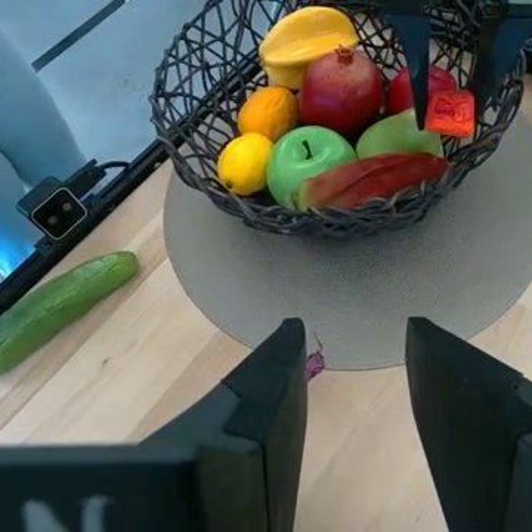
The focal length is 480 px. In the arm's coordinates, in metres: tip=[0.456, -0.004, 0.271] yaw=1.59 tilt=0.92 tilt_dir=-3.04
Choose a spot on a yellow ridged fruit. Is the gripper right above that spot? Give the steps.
Yellow ridged fruit: pixel (309, 34)
Spot straight below the gripper: (373, 489)
Gap right in the image ≈ -0.035 m
Gap up in the image ≈ 0.393 m
Image right, in the arm's axes = (cos(yaw), sin(yaw)) = (cos(1.59), sin(1.59)) = (-0.019, 1.000)
Image up, in the arm's axes = (-sin(yaw), cos(yaw)) = (-1.000, -0.019)
Move = gap right * image right + gap up * image up = -0.035 * (-0.019, 1.000) + 0.393 * (-1.000, -0.019) = (-0.392, -0.042) m
Goal = tip + move = (0.456, -0.004) + (-0.392, -0.042) = (0.064, -0.046) m
Length of the move = sqrt((-0.392)^2 + (-0.042)^2) = 0.394 m
Lined up (within 0.02 m)? 0.394 >= 0.02, so no
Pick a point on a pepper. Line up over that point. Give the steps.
Pepper: pixel (379, 176)
Spot straight below the gripper: (373, 489)
Gap right in the image ≈ 0.018 m
Gap up in the image ≈ 0.203 m
Image right, in the arm's axes = (cos(yaw), sin(yaw)) = (cos(1.59), sin(1.59)) = (-0.019, 1.000)
Image up, in the arm's axes = (-sin(yaw), cos(yaw)) = (-1.000, -0.019)
Move = gap right * image right + gap up * image up = 0.018 * (-0.019, 1.000) + 0.203 * (-1.000, -0.019) = (-0.203, 0.014) m
Goal = tip + move = (0.456, -0.004) + (-0.203, 0.014) = (0.253, 0.010) m
Length of the move = sqrt((-0.203)^2 + 0.014^2) = 0.203 m
Lined up to begin with (within 0.02 m)? 0.203 >= 0.02, so no
